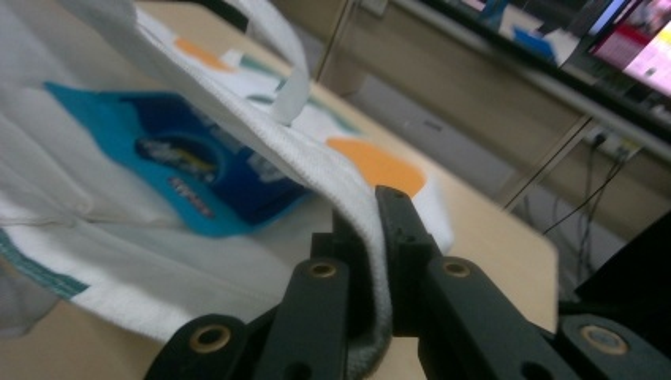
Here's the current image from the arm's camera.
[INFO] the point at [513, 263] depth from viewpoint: 17.4 in
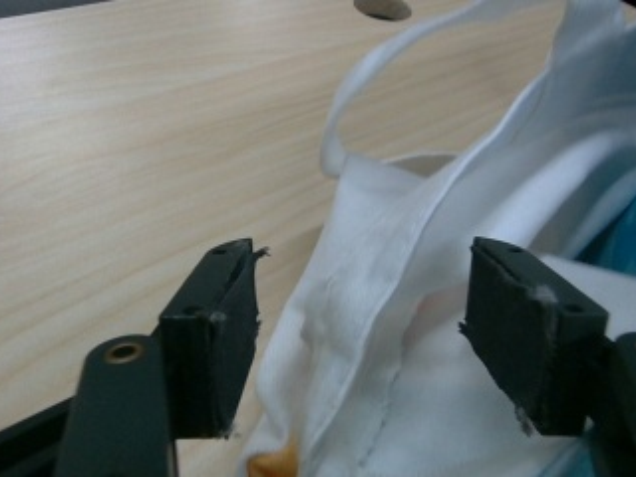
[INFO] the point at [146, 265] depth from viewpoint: 7.2 in
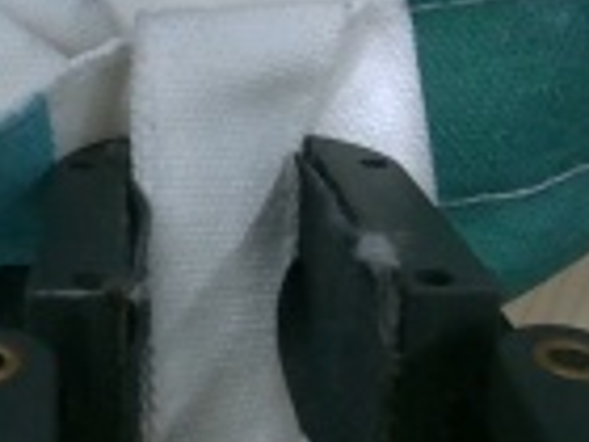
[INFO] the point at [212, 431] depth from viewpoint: 4.1 in
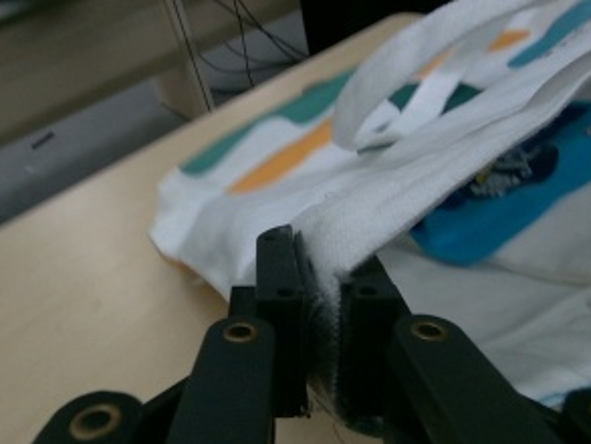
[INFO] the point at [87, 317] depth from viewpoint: 14.1 in
